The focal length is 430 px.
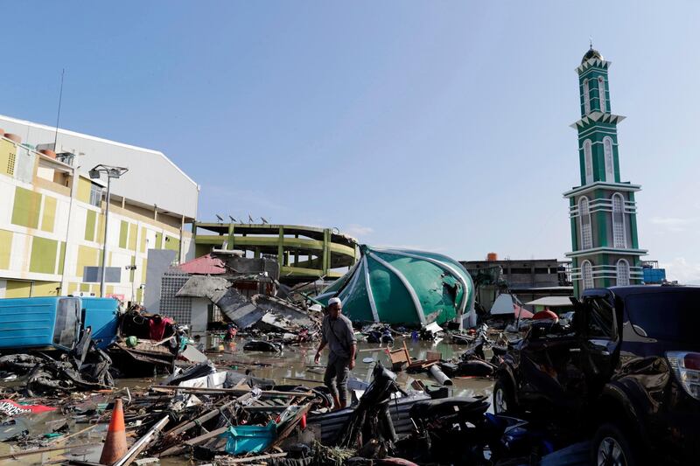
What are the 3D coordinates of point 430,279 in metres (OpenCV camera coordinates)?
(5.94, 3.44, 31.84)

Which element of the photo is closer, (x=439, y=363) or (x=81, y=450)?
(x=81, y=450)

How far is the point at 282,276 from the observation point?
192 ft

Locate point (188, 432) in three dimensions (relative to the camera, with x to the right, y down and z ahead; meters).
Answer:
(-2.05, 2.53, 5.45)

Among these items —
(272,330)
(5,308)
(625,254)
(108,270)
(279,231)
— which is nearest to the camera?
(5,308)

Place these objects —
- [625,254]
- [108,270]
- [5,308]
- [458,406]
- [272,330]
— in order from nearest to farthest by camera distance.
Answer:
[458,406], [5,308], [108,270], [272,330], [625,254]

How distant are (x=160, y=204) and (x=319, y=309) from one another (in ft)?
120

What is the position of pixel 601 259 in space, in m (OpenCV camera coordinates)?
(17.19, 1.79, 29.31)

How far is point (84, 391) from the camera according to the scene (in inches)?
334

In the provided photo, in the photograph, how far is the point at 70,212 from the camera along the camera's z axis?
3036cm

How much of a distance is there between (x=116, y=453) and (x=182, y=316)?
18.9 metres

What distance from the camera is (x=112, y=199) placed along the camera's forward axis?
47031 millimetres

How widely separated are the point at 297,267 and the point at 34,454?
180 ft

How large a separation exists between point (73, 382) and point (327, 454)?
6.80 metres

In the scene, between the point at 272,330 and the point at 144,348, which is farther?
the point at 272,330

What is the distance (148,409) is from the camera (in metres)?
6.44

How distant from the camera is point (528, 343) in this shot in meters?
5.70

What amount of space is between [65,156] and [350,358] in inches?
1395

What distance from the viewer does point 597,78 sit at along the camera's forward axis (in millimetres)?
31125

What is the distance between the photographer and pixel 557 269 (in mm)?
56812

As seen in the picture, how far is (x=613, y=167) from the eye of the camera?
30625 millimetres

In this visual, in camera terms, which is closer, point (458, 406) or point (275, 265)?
point (458, 406)

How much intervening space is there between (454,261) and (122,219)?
99.5ft
